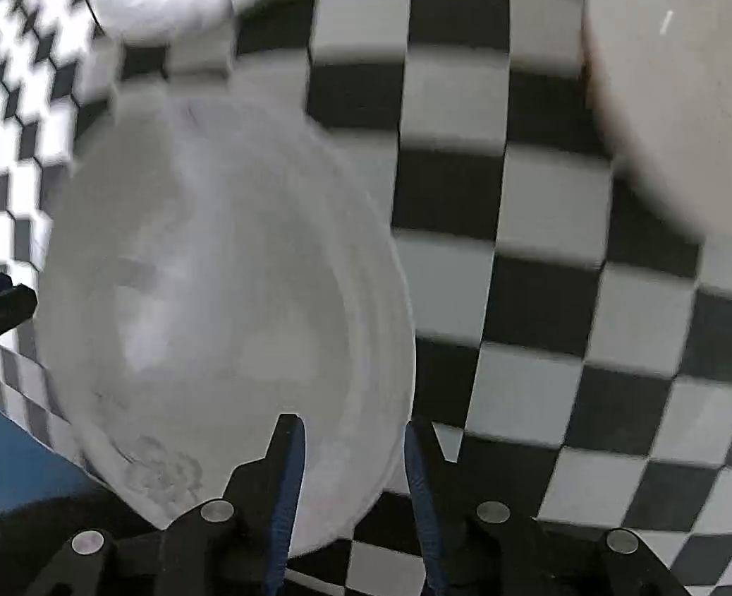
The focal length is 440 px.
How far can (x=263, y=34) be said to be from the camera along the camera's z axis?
0.623 ft

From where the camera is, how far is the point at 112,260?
0.743ft

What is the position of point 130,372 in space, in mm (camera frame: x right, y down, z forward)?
(-139, 43, 229)

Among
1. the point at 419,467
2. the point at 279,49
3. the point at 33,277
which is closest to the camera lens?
the point at 419,467

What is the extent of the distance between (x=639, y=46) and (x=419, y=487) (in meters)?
0.157

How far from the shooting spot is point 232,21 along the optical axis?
0.193m

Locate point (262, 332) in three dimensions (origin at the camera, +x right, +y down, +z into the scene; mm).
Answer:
(-49, 16, 205)

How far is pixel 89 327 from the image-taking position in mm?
230

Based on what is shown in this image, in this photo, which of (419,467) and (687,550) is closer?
(419,467)

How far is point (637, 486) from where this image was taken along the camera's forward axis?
0.577ft

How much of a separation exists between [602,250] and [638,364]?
2.15 inches

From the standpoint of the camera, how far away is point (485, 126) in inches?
6.72

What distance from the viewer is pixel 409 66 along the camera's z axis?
6.87 inches

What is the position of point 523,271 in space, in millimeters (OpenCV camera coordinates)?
(67, -12, 178)

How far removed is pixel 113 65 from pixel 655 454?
1.265ft

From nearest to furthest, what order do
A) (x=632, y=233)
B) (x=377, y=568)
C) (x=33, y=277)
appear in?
(x=632, y=233), (x=377, y=568), (x=33, y=277)

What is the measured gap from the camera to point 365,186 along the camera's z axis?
19.1 cm

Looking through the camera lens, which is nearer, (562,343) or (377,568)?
(562,343)

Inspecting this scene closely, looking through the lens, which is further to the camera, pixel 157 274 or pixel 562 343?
pixel 157 274

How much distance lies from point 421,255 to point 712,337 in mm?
145

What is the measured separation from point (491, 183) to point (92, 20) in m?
0.294

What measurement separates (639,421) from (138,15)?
1.168 feet

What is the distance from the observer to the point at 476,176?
0.176 m
